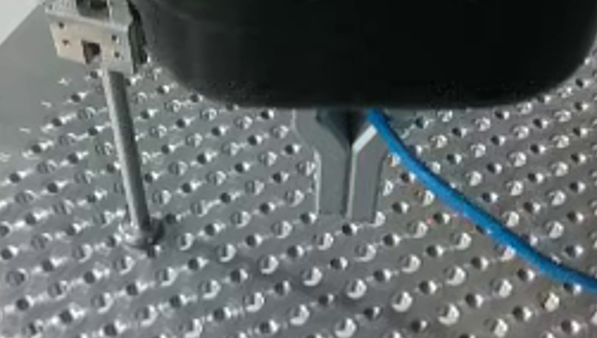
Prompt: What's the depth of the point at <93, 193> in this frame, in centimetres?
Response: Its depth is about 34 centimetres.

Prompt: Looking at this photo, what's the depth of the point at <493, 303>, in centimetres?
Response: Roughly 31 centimetres.

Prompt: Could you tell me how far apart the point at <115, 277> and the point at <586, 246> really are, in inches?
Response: They're about 8 inches apart.

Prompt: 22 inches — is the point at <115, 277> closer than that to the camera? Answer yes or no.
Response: Yes.

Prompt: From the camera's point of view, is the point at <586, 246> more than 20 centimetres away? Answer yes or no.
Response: Yes.

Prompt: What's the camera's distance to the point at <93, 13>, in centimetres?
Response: 23 centimetres from the camera.

